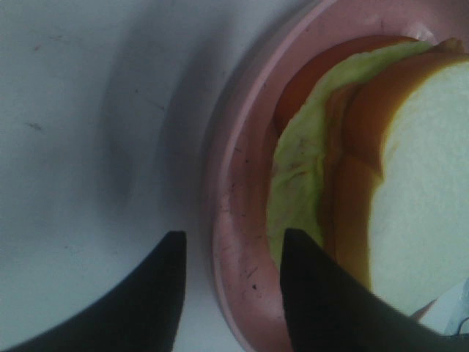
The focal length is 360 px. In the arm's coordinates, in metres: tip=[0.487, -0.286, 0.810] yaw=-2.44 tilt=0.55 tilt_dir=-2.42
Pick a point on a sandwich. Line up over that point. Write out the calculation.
Sandwich: at (411, 183)
Where the gripper would land: (172, 198)
Error right in the image ≈ 0.089 m
Error up in the image ≈ 0.007 m
Image right, in the arm's axes = (cos(yaw), sin(yaw)) = (cos(-2.44), sin(-2.44)) = (-0.764, -0.645)
Image up, in the arm's axes = (-sin(yaw), cos(yaw)) = (0.645, -0.764)
Move = error right × image right + error up × image up = 0.089 × (-0.764, -0.645) + 0.007 × (0.645, -0.764) = (-0.063, -0.063) m
New position = tip + move = (0.487, -0.286) + (-0.063, -0.063) = (0.424, -0.349) m
Distance to move = √((-0.063)² + (-0.063)²) = 0.089 m
Already lined up (within 0.02 m)? 0.089 ≥ 0.02, so no
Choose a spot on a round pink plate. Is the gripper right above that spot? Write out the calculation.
Round pink plate: at (234, 183)
Where the gripper would land: (172, 198)
Error right in the image ≈ 0.027 m
Error up in the image ≈ 0.005 m
Image right, in the arm's axes = (cos(yaw), sin(yaw)) = (cos(-2.44), sin(-2.44)) = (-0.764, -0.645)
Image up, in the arm's axes = (-sin(yaw), cos(yaw)) = (0.645, -0.764)
Move = error right × image right + error up × image up = 0.027 × (-0.764, -0.645) + 0.005 × (0.645, -0.764) = (-0.017, -0.021) m
New position = tip + move = (0.487, -0.286) + (-0.017, -0.021) = (0.470, -0.307) m
Distance to move = √((-0.017)² + (-0.021)²) = 0.027 m
Lined up (within 0.02 m)? 0.027 ≥ 0.02, so no
